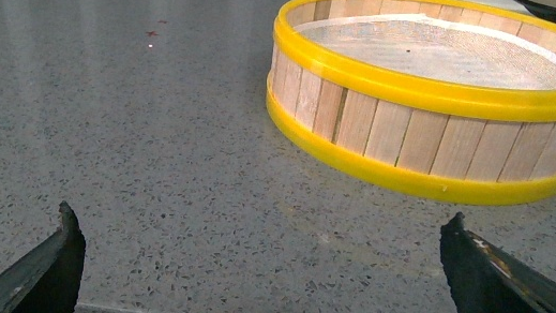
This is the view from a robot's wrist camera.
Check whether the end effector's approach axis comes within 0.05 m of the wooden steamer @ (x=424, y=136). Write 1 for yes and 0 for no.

0

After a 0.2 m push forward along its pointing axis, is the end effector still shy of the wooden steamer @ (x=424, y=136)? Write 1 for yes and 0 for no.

0

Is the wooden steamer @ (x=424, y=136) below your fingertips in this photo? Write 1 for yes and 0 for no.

0

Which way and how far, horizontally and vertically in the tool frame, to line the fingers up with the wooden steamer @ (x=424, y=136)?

0.097 m to the right and 0.036 m down

